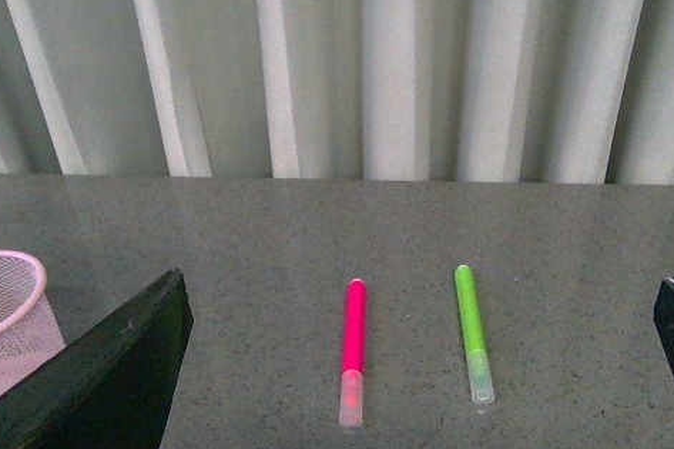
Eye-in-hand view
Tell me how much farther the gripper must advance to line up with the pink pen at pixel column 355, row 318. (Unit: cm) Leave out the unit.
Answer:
24.9
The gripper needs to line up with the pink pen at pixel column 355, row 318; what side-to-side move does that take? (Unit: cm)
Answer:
1.8 to the left
